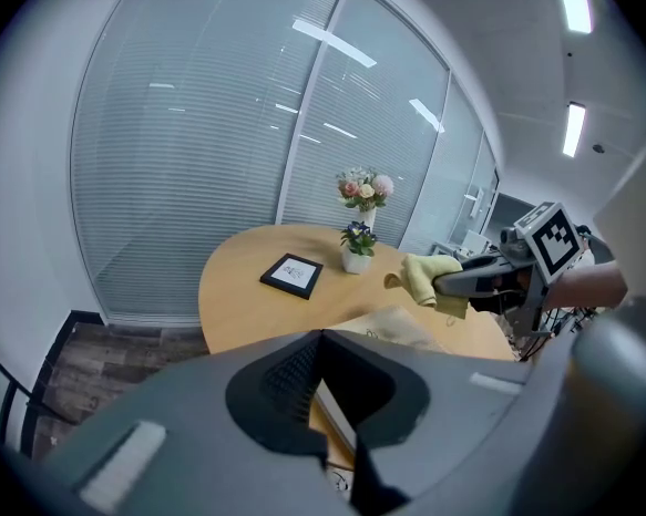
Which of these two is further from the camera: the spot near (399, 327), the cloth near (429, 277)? spot near (399, 327)
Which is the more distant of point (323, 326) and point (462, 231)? point (462, 231)
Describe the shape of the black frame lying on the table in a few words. Flat and rectangular
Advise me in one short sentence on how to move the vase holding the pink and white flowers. Grip the vase gently around its body and keep it upright so the flowers don't tip out.
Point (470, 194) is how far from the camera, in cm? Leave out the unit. 175.4
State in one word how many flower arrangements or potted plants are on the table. Two
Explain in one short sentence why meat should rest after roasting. Resting helps the meat hold on to its juices when it is sliced.
